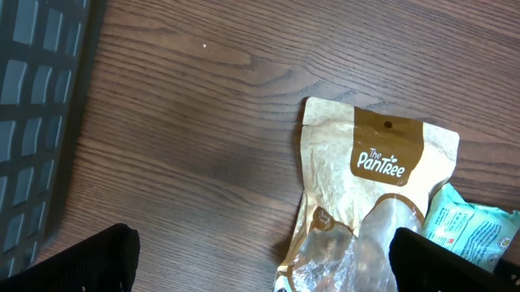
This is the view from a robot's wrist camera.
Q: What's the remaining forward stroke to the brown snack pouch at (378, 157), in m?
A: 0.130
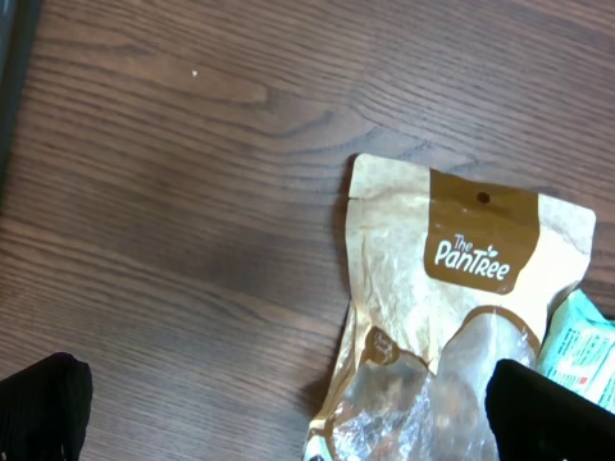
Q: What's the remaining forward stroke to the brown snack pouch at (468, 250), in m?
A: 0.130
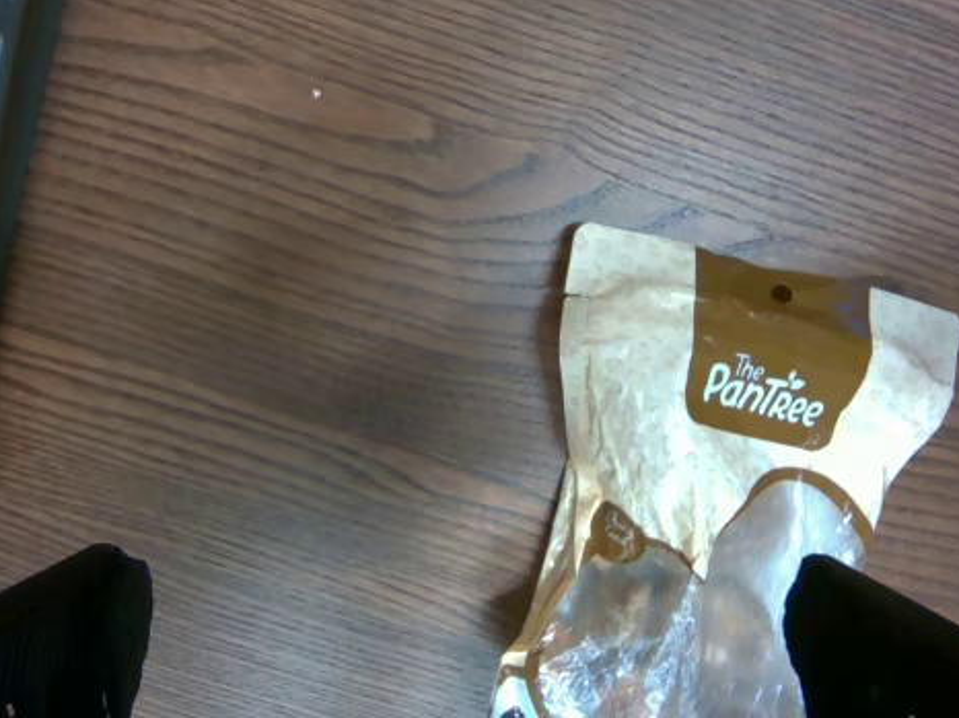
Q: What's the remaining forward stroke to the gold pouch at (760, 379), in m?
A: 0.130
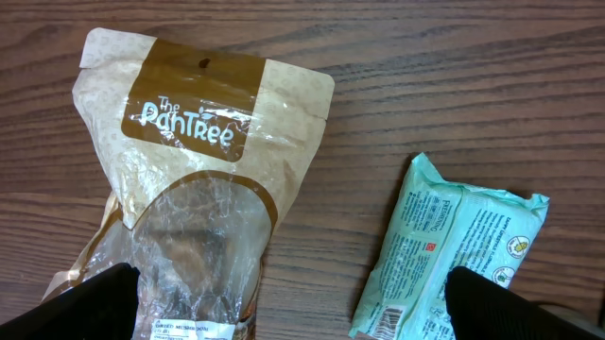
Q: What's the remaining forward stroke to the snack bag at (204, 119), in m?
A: 0.099
